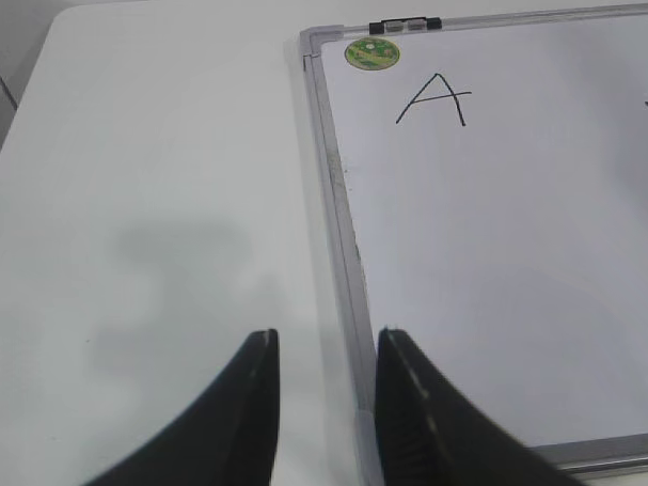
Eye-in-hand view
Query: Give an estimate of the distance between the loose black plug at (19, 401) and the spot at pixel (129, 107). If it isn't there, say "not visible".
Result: not visible
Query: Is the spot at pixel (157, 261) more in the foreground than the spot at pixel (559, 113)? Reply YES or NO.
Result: YES
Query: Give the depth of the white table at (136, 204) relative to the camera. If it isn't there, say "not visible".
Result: 41.6 centimetres
